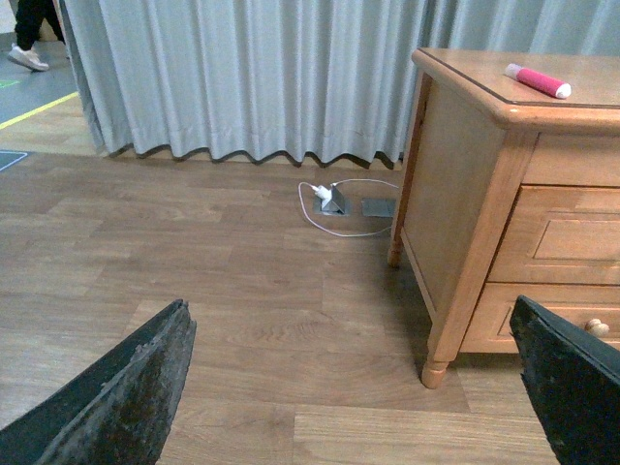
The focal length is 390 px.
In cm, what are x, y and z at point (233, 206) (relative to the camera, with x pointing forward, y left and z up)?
(128.5, 25.2, 10.4)

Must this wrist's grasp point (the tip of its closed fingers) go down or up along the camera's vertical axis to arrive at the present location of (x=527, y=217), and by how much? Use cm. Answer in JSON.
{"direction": "up", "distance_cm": 4.5}

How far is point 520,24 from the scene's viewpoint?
126.9 centimetres

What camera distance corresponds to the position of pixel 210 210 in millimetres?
1260

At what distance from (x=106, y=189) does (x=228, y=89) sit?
572 mm

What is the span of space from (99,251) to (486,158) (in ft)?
3.26

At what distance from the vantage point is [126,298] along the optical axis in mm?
901

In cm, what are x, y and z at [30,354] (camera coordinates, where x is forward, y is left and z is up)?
(76.0, 55.4, -23.0)

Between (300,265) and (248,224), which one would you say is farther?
(248,224)

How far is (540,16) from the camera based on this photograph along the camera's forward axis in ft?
4.08

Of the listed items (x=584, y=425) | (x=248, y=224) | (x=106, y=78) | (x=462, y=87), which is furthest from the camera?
(x=106, y=78)

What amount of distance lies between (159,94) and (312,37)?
1.996 ft

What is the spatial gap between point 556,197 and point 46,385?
0.88 metres

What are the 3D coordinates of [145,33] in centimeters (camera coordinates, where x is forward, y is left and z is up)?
(132.8, 56.9, 71.0)

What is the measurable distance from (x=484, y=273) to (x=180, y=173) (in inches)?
49.09

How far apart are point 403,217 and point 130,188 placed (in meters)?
0.98

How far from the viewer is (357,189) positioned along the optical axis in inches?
56.64

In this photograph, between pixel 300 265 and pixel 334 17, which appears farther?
pixel 334 17

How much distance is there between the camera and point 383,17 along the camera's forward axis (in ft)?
4.31

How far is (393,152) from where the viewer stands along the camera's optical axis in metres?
1.60

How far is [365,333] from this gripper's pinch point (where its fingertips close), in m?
0.77

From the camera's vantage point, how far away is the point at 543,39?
128.1 centimetres

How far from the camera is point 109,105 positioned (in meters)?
1.47

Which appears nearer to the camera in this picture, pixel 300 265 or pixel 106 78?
pixel 300 265

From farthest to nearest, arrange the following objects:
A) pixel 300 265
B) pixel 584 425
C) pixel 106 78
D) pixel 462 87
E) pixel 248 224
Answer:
pixel 106 78 > pixel 248 224 > pixel 300 265 > pixel 462 87 > pixel 584 425

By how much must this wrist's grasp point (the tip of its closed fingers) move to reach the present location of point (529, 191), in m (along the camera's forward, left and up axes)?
(0.367, -0.258, 0.076)

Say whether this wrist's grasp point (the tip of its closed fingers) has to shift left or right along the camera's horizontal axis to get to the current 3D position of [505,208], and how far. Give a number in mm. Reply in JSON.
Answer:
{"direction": "right", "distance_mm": 234}
